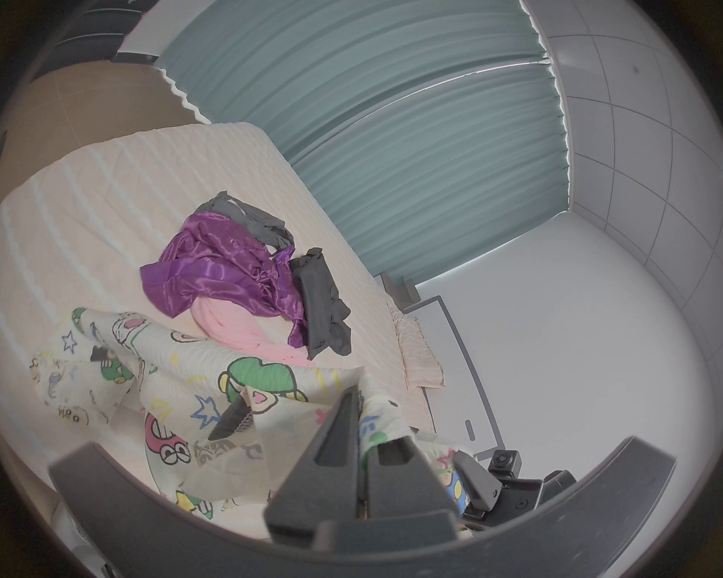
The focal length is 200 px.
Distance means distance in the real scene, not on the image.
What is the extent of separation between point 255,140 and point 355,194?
34.59 inches

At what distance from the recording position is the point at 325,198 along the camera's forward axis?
4.823 ft

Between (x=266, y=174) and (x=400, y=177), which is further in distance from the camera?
(x=400, y=177)

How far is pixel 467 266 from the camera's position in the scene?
1969 mm

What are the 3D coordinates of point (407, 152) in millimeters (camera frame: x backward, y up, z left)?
(-1262, 1033, -359)

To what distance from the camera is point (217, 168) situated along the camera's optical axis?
1.470 ft

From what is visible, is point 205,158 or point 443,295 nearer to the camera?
point 205,158

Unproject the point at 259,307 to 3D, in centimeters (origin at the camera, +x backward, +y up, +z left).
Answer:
(-39.0, -3.9, 21.6)

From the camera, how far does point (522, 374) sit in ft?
3.550

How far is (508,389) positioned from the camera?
108.0 centimetres

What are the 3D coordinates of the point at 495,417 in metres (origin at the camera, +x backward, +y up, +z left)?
(-1.008, -0.881, -0.925)

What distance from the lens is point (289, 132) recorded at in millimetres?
1096

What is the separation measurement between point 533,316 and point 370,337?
4.654 feet

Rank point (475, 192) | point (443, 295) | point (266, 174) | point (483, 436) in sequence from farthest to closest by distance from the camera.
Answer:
point (443, 295)
point (475, 192)
point (483, 436)
point (266, 174)

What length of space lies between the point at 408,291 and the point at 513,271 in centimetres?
112.1

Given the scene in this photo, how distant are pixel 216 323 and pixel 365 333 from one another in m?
0.724

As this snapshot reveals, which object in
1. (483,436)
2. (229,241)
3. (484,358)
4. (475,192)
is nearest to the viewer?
(229,241)

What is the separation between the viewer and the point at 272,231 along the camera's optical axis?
544 mm

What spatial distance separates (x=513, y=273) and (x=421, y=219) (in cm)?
106.1

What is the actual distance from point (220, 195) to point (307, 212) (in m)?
0.570

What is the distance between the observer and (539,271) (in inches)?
57.24

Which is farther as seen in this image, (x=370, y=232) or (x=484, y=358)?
(x=370, y=232)

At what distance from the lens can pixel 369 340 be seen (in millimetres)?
928
